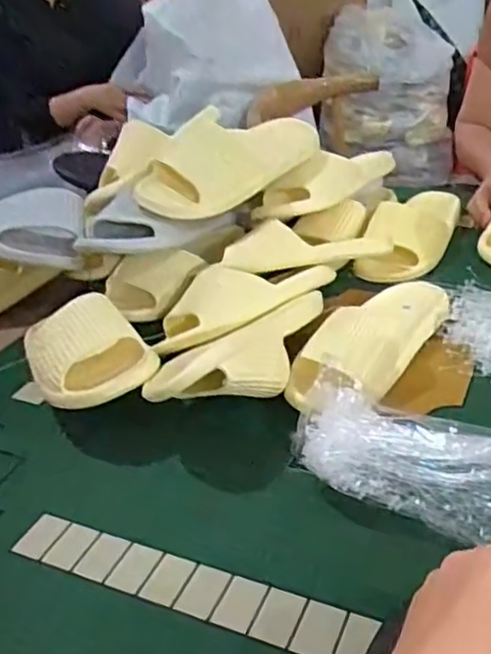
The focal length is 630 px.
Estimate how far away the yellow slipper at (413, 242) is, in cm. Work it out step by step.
Edges: (355, 274), (459, 199)
True span parallel to the image plane: about 18.0 cm
Span in pixels = sqrt((459 - 355)^2 + (274 - 199)^2) = 128 px
Distance from the camera = focal length * true span / span in pixels = 630 * 18.0 / 128 = 88.6 cm
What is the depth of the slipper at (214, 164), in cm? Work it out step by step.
Edges: (153, 213), (293, 118)
True span parallel to the image plane: about 21.6 cm
Span in pixels = sqrt((293 - 153)^2 + (213 - 118)^2) = 169 px
Distance from the camera = focal length * true span / span in pixels = 630 * 21.6 / 169 = 80.5 cm
